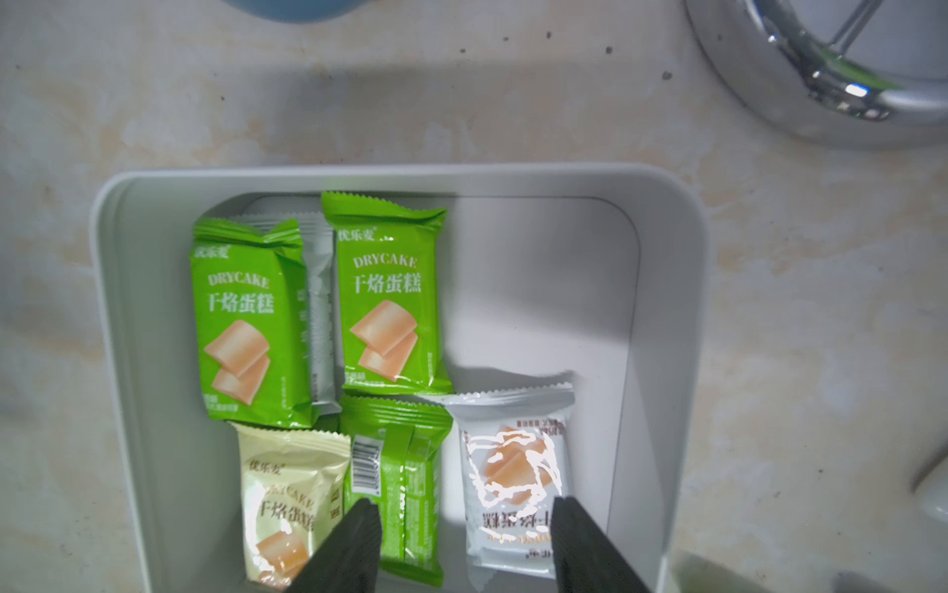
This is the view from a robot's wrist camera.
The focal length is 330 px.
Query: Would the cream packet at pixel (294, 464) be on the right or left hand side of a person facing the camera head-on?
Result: Right.
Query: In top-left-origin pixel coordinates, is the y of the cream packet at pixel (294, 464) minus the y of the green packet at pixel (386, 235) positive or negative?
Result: Positive.
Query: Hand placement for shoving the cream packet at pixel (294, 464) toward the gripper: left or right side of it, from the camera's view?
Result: Left.
